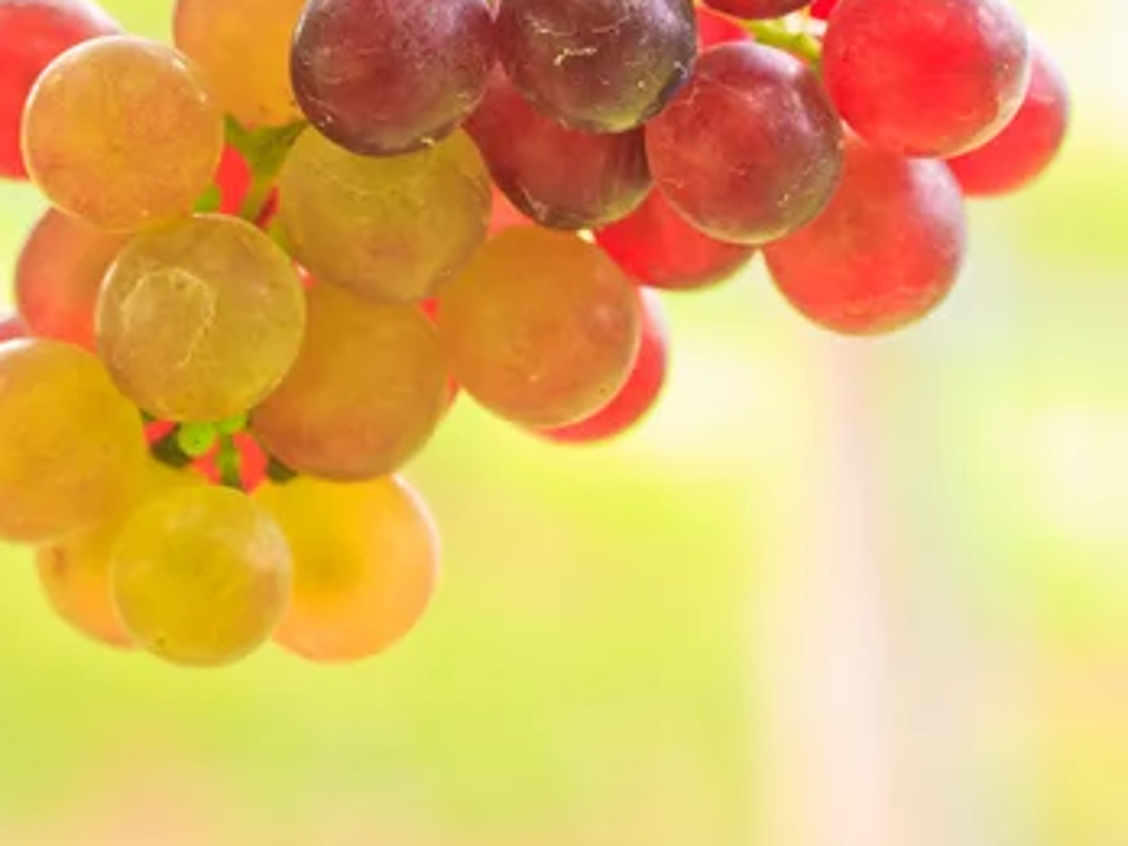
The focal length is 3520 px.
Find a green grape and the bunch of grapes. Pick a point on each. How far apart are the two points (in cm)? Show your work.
Green grape: at (199, 319), depth ≈ 34.8 cm
Bunch of grapes: at (468, 141), depth ≈ 35.9 cm
Gap in the image plane ≈ 3.2 cm
Depth gap = 35.9 - 34.8 = 1.1 cm
Straight-line distance = √(gap in the image plane² + depth gap²) = √(3.2² + 1.1²) = 3.4 cm
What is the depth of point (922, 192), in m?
0.366
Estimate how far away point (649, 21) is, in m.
0.341
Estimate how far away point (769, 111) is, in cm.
34.9
